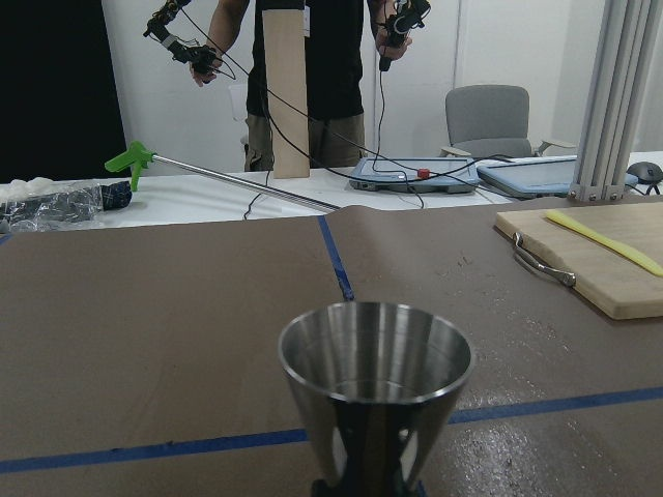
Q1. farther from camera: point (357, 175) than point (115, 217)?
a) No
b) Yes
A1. b)

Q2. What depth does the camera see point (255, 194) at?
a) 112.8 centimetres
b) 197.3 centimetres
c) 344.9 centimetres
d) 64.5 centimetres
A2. a)

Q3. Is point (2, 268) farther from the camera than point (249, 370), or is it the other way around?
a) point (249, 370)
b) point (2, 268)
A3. b)

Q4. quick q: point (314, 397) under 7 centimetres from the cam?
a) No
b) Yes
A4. a)

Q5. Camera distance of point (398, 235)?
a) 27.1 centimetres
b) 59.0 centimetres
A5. b)

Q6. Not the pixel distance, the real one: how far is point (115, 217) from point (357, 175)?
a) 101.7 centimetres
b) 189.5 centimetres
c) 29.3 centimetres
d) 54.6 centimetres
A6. d)

